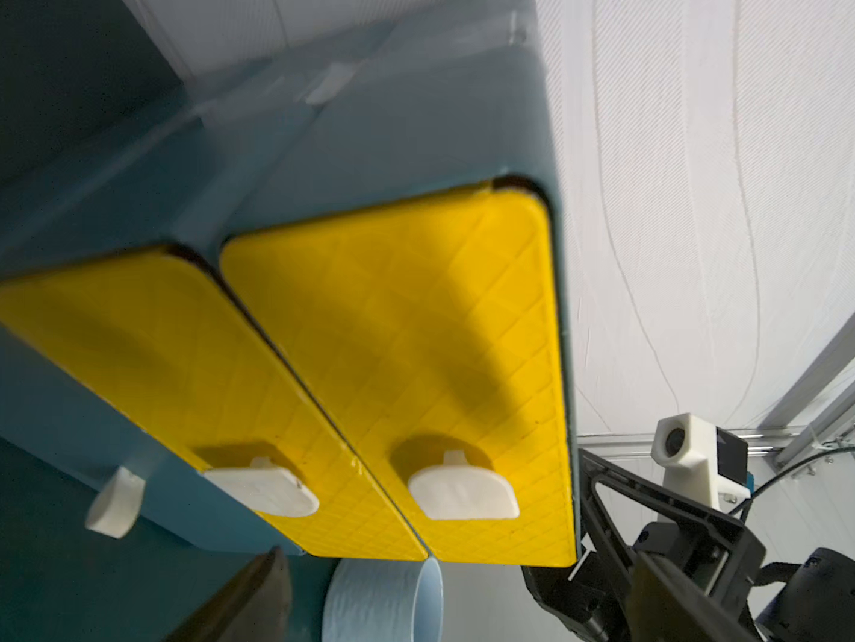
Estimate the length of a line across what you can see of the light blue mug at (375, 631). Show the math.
Physical size: about 11.7 cm
Edge pixels: (321, 631), (442, 631)
Size in pixels = 442 - 321 = 121 px
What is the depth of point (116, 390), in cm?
12.0
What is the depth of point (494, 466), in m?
0.127
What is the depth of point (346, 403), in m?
0.111
